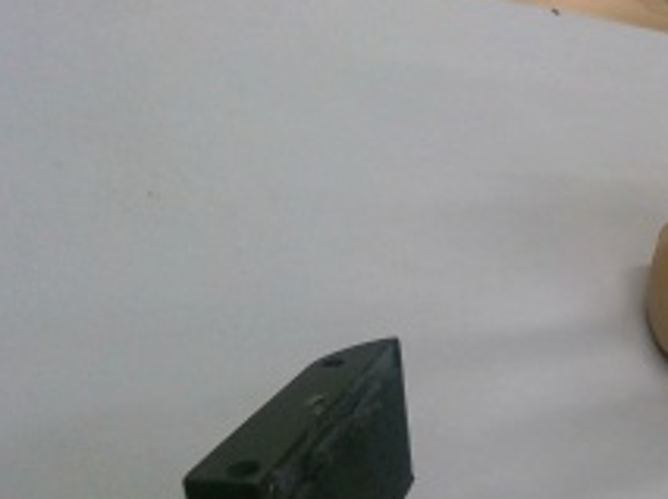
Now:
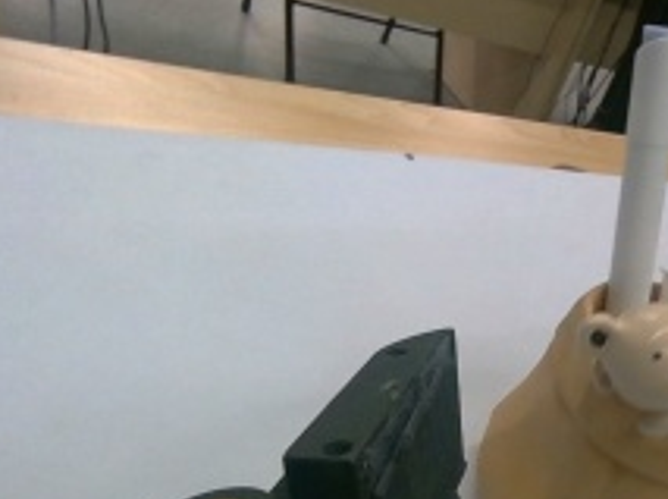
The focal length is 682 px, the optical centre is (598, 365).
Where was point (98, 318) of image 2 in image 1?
[296, 114]
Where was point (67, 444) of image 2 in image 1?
[282, 211]
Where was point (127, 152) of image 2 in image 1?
out of view
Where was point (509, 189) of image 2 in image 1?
[650, 52]
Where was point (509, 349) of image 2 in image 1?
[661, 191]
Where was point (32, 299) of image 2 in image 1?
[240, 91]
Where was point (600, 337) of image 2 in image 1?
out of view
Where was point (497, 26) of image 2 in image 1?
out of view
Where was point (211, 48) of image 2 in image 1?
out of view
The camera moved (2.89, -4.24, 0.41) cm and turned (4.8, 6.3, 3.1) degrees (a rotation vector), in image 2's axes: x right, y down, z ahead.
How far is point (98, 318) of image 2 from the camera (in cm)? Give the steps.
Same point in image 1: (296, 114)
Lens distortion: small
With the camera's turn undone = (296, 114) rotated by (-4.8, -6.3, -3.1) degrees = (199, 184)
Shift in y = 184 - 318 = -134 px
Pixels from centre = 184 - 365 = -181 px
Depth = (focal length · move down - pixels from centre · move ahead) / shift = (682 · (-4.24) - (-181) · 0.41) / (-134) = (-2891.68 - (-74.21)) / (-134) = -2817.47 / (-134) = 21.0 cm
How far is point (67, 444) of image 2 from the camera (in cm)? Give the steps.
Same point in image 1: (282, 211)
Lens distortion: too large to triangulate
Depth by eye ≈ 17.6 cm
